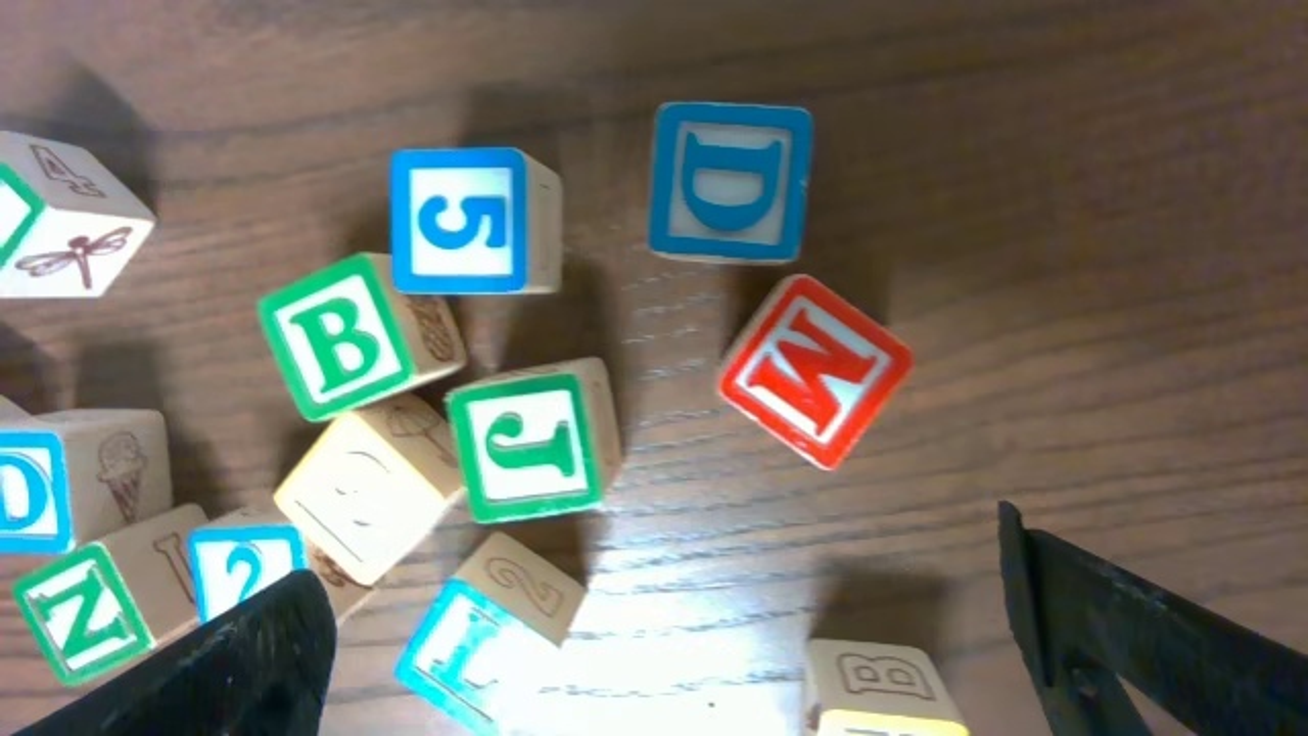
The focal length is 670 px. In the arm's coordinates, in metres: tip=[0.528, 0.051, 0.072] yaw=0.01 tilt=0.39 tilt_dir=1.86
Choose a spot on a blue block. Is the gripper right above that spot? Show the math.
Blue block: at (33, 461)
Going straight down, the gripper lands at: (682, 485)
Gap right in the picture ≈ -0.154 m
Gap up in the picture ≈ 0.008 m
Picture right, in the arm's axes = (cos(yaw), sin(yaw)) = (cos(0.01), sin(0.01)) = (1.000, 0.010)
Picture up, in the arm's axes = (-sin(yaw), cos(yaw)) = (-0.010, 1.000)
Move = gap right * picture right + gap up * picture up = -0.154 * (1.000, 0.010) + 0.008 * (-0.010, 1.000) = (-0.154, 0.006) m
Target = tip + move = (0.528, 0.051) + (-0.154, 0.006) = (0.374, 0.057) m
Distance to move = sqrt((-0.154)^2 + 0.006^2) = 0.154 m
Lined up (within 0.02 m)? 0.154 >= 0.02, so no
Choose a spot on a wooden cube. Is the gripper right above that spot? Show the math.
Wooden cube: at (364, 340)
Going straight down, the gripper lands at: (682, 485)
Gap right in the picture ≈ -0.068 m
Gap up in the picture ≈ 0.038 m
Picture right, in the arm's axes = (cos(yaw), sin(yaw)) = (cos(0.01), sin(0.01)) = (1.000, 0.010)
Picture up, in the arm's axes = (-sin(yaw), cos(yaw)) = (-0.010, 1.000)
Move = gap right * picture right + gap up * picture up = -0.068 * (1.000, 0.010) + 0.038 * (-0.010, 1.000) = (-0.068, 0.037) m
Target = tip + move = (0.528, 0.051) + (-0.068, 0.037) = (0.460, 0.088) m
Distance to move = sqrt((-0.068)^2 + 0.037^2) = 0.077 m
Lined up (within 0.02 m)? 0.077 >= 0.02, so no
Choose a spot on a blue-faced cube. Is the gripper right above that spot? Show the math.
Blue-faced cube: at (475, 195)
Going straight down, the gripper lands at: (682, 485)
Gap right in the picture ≈ -0.041 m
Gap up in the picture ≈ 0.067 m
Picture right, in the arm's axes = (cos(yaw), sin(yaw)) = (cos(0.01), sin(0.01)) = (1.000, 0.010)
Picture up, in the arm's axes = (-sin(yaw), cos(yaw)) = (-0.010, 1.000)
Move = gap right * picture right + gap up * picture up = -0.041 * (1.000, 0.010) + 0.067 * (-0.010, 1.000) = (-0.042, 0.067) m
Target = tip + move = (0.528, 0.051) + (-0.042, 0.067) = (0.486, 0.118) m
Distance to move = sqrt((-0.042)^2 + 0.067^2) = 0.079 m
Lined up (within 0.02 m)? 0.079 >= 0.02, so no
